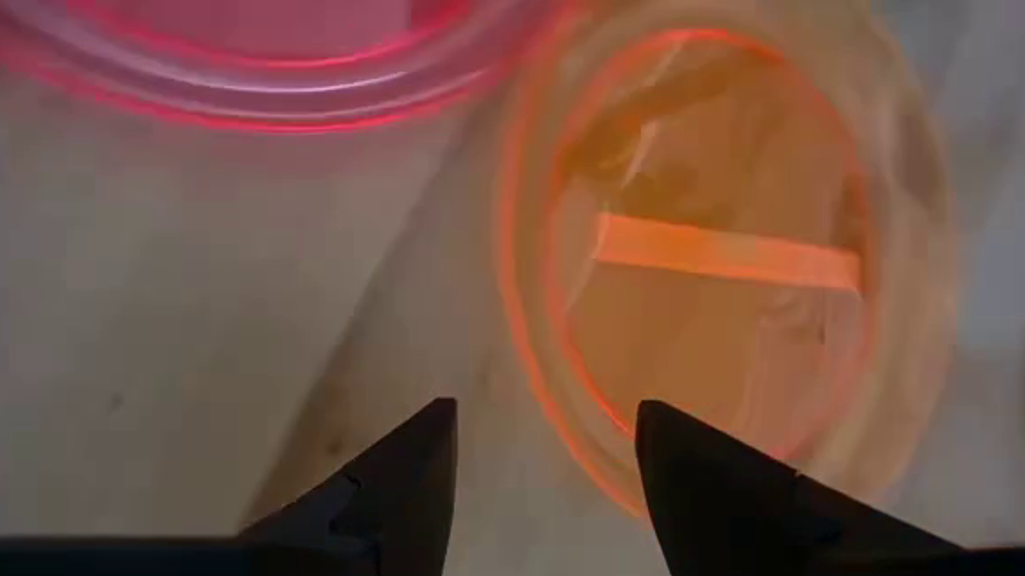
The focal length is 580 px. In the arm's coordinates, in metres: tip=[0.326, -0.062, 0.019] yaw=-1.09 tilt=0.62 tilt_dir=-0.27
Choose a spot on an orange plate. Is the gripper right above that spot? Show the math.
Orange plate: pixel (713, 305)
Going straight down, the gripper lands at: (502, 422)
Error right in the picture ≈ 0.062 m
Error up in the picture ≈ 0.030 m
Picture right, in the arm's axes = (cos(yaw), sin(yaw)) = (cos(-1.09), sin(-1.09)) = (0.462, -0.887)
Picture up, in the arm's axes = (-sin(yaw), cos(yaw)) = (0.887, 0.462)
Move = error right × picture right + error up × picture up = 0.062 × (0.462, -0.887) + 0.030 × (0.887, 0.462) = (0.055, -0.041) m
Goal = tip + move = (0.326, -0.062) + (0.055, -0.041) = (0.381, -0.103) m
Distance to move = √(0.055² + (-0.041)²) = 0.069 m
Lined up (within 0.02 m)? 0.069 ≥ 0.02, so no
